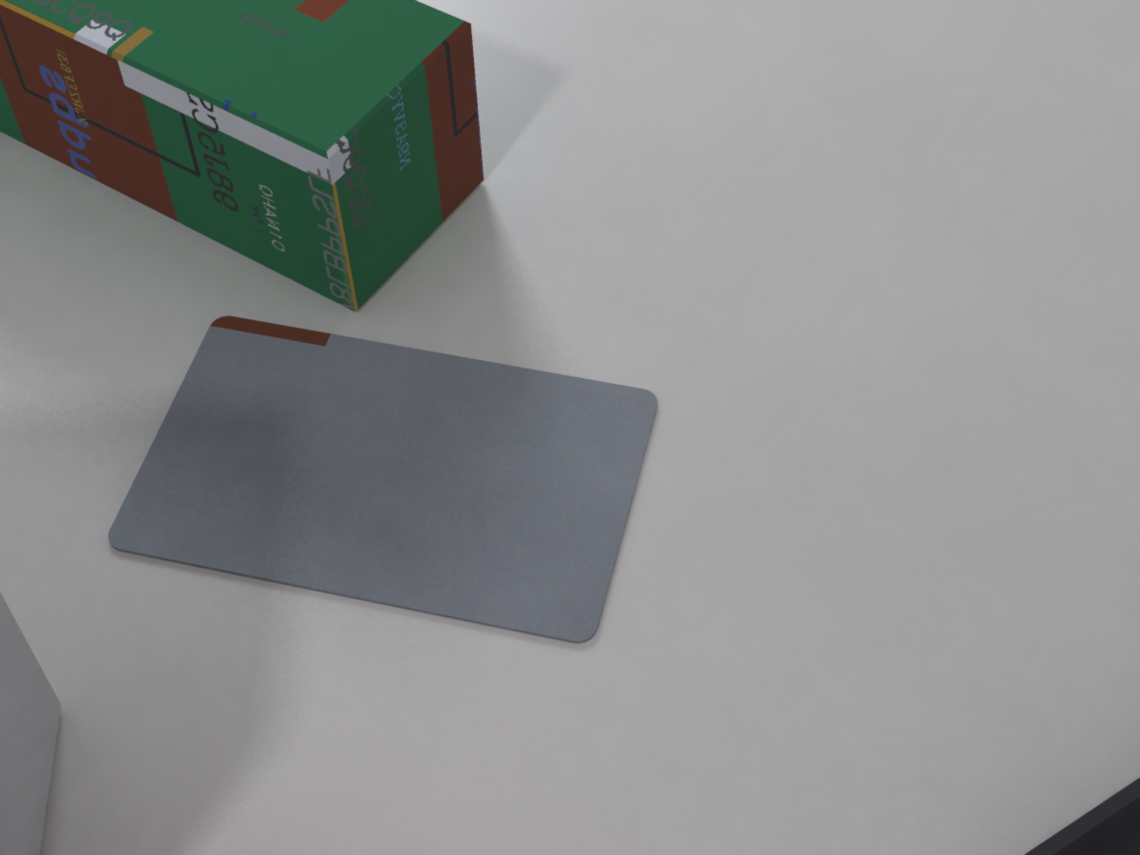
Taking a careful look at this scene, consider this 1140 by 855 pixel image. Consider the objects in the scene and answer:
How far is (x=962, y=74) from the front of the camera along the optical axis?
357 mm

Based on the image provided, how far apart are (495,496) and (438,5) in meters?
0.135

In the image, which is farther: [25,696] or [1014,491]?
[1014,491]

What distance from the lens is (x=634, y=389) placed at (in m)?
0.306

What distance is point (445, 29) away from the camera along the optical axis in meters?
0.306

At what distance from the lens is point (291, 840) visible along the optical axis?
0.255 m

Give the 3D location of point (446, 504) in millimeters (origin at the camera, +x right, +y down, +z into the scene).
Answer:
(-21, 13, 291)

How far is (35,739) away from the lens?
0.255 meters

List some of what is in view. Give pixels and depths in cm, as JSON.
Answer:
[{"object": "card", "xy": [393, 477], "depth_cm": 29.5}]

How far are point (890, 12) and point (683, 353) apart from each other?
0.357 ft

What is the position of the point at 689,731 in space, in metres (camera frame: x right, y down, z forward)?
(0.019, 0.048, 0.265)

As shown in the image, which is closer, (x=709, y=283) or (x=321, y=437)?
(x=321, y=437)

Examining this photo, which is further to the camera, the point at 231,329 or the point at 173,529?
the point at 231,329

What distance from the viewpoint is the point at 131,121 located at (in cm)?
31.7

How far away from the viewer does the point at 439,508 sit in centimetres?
29.1

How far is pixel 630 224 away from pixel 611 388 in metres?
0.042

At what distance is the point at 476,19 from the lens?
0.372m

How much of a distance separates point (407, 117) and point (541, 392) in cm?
5.5
